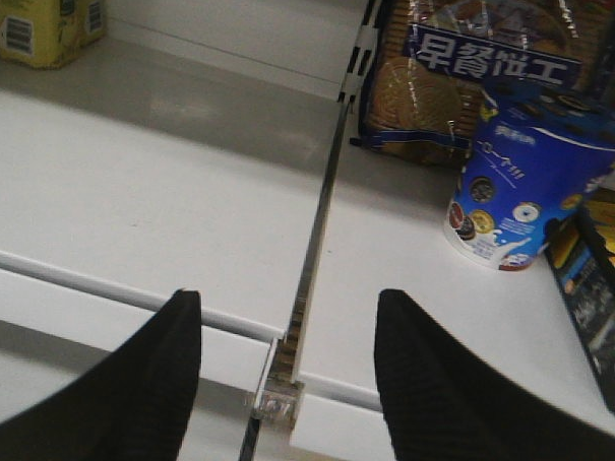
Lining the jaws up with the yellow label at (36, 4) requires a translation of 20.6 centimetres left and 7.5 centimetres up.
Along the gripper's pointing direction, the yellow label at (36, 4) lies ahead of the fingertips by 34.4 centimetres.
